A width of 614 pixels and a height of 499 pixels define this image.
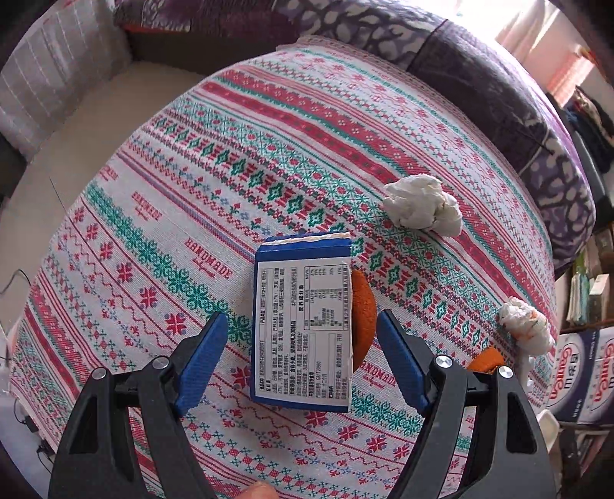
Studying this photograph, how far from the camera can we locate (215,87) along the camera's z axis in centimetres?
19.3

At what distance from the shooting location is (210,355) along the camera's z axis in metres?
0.092

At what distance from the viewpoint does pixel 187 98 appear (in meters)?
0.184

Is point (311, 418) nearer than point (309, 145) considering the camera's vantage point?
Yes

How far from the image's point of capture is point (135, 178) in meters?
0.156

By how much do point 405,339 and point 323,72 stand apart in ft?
0.899

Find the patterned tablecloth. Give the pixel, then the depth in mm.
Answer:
(192,215), 155 mm

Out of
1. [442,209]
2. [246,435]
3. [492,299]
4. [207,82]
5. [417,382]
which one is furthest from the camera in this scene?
[207,82]

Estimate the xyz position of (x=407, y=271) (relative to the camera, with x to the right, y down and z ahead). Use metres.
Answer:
(0.079, 0.013, 0.166)

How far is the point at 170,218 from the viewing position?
0.499ft

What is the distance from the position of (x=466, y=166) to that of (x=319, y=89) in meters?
0.176

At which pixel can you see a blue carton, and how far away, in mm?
(303,326), 120 mm

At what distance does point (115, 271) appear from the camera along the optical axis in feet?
0.443

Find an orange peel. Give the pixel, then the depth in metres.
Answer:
(363, 311), 0.135 metres

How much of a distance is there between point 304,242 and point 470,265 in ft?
0.513

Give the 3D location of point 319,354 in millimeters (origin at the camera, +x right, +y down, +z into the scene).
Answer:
(9, 52, 115)

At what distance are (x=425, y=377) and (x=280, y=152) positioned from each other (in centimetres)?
17.7

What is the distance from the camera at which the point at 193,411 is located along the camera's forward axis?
0.120m

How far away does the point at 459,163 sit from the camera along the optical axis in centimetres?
19.6

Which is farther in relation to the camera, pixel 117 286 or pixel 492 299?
pixel 492 299
